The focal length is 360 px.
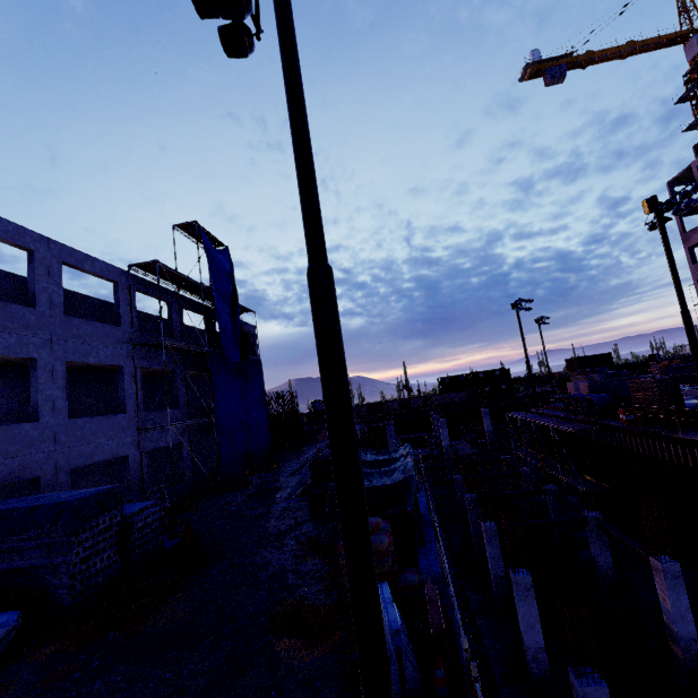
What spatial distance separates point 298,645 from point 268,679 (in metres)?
0.66

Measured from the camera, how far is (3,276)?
16.1m

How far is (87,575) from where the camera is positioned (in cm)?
880

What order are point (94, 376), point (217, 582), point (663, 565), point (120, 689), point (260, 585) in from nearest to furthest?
1. point (120, 689)
2. point (260, 585)
3. point (217, 582)
4. point (663, 565)
5. point (94, 376)

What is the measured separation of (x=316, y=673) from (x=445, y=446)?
1156 inches

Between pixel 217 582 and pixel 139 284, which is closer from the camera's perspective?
pixel 217 582

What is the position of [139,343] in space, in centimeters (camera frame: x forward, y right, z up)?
(1804, -1035, 28)

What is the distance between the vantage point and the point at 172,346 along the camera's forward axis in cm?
1901

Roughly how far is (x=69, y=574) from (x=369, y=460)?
8.84m

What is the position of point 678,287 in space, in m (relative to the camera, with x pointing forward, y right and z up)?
(16.42, 15.11, 2.80)

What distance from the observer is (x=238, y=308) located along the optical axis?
81.6 feet

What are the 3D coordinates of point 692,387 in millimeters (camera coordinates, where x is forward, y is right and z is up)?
(36876, 35406, -3968)

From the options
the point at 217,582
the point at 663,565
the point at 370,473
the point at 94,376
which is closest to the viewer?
the point at 217,582

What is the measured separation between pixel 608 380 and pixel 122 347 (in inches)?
1394

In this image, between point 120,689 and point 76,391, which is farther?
point 76,391

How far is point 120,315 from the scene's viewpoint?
1707cm

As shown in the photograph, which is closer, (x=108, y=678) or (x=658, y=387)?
(x=108, y=678)

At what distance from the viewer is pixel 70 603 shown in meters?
8.28

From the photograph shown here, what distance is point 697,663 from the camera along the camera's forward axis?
12204mm

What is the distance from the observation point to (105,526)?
9.51 meters

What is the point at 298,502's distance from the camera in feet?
51.5

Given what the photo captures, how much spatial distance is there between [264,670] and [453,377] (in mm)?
67204

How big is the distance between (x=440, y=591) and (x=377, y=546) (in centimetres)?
155
